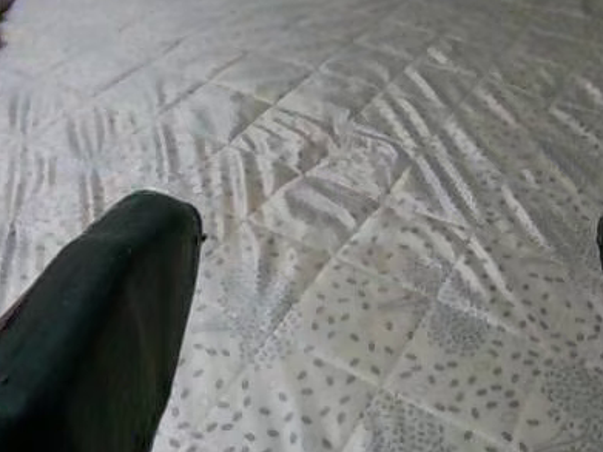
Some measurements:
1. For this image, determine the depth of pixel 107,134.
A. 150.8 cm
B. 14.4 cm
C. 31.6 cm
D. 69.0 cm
D
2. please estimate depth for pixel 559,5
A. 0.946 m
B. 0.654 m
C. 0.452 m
A
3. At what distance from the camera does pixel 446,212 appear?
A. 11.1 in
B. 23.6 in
B
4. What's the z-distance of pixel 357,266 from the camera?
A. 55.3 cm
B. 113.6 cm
A
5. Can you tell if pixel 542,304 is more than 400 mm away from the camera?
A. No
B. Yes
B
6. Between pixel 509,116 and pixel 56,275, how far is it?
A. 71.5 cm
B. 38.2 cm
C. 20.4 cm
A
